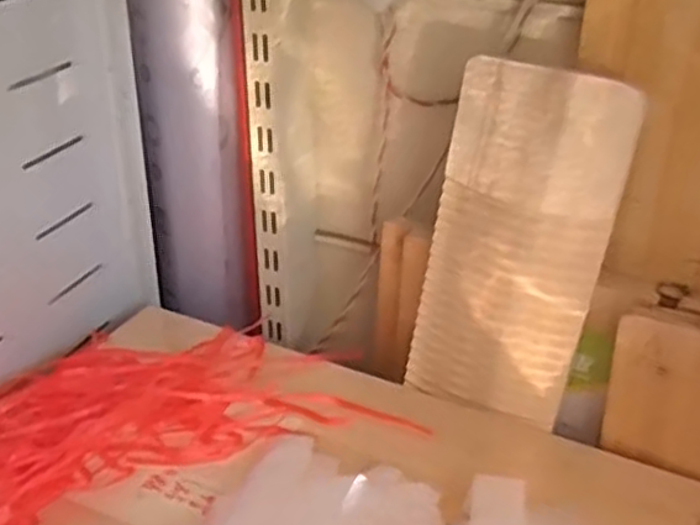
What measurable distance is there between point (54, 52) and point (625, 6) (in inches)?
20.82

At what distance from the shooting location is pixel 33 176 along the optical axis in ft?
2.641

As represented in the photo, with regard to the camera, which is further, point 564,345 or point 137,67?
point 137,67

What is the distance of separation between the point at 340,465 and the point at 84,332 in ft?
1.219

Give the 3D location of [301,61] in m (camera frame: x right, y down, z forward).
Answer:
(-0.051, -0.211, 0.854)

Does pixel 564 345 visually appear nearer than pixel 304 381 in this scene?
Yes

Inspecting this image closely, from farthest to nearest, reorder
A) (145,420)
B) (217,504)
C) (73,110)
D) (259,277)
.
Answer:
(259,277) > (73,110) > (145,420) > (217,504)

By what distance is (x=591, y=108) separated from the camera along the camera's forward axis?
68.7 cm

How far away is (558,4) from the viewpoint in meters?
0.737

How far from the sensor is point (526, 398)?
797 mm

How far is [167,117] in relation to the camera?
92.8cm

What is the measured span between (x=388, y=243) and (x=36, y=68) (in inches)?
15.25

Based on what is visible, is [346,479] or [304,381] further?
[304,381]

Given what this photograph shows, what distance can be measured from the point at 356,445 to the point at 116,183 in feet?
1.344

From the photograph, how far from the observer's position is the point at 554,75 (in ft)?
2.271

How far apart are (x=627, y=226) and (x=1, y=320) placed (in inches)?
24.36

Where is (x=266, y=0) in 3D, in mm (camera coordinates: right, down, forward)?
(-82, -256, 797)

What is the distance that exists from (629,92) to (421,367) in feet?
1.107

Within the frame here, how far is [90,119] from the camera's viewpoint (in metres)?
0.856

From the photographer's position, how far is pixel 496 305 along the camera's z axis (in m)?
0.776

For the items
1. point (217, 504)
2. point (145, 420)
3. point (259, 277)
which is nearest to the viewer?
point (217, 504)

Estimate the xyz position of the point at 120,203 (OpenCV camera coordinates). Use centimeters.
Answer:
(-26.4, -6.8, 93.1)

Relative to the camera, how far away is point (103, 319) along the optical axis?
3.110 feet
